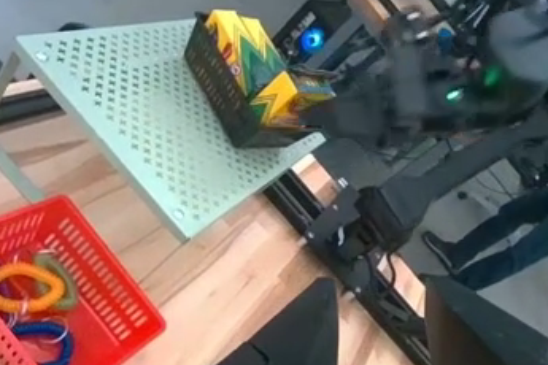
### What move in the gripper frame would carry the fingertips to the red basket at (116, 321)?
0.217 m to the left, then 0.211 m down, then 0.308 m forward.

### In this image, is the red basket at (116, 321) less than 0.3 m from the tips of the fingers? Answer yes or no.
No.

